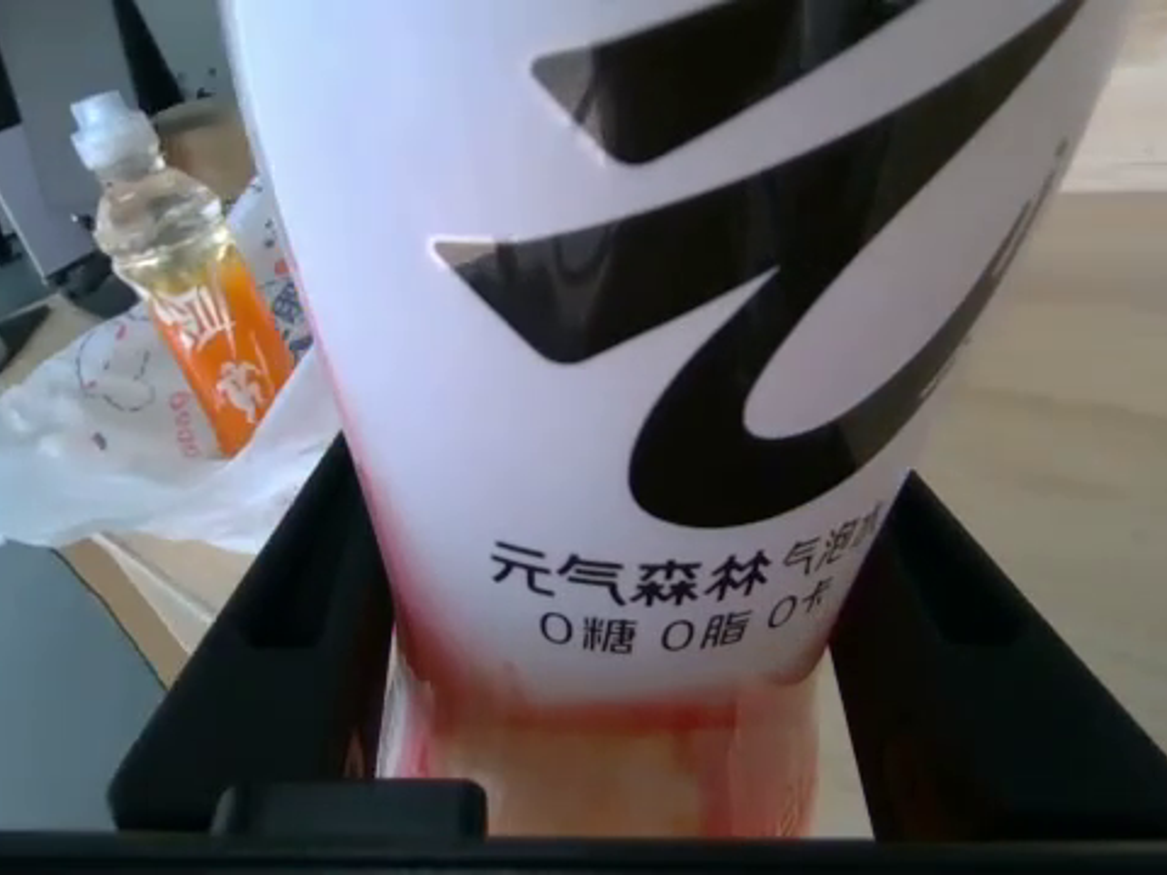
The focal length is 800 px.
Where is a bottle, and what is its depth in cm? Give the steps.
Position in the image: (161, 232)
Edge pixels: (136, 289), (230, 233)
Apparent size = √((230 − 136)² + (289 − 233)²) = 109 px
Actual size ≈ 6.0 cm
Distance = focal length × actual size ÷ apparent size = 800 × 6.0 ÷ 109 = 44.0 cm
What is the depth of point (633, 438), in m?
0.06
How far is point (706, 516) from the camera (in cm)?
6.6
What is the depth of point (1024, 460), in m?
0.32
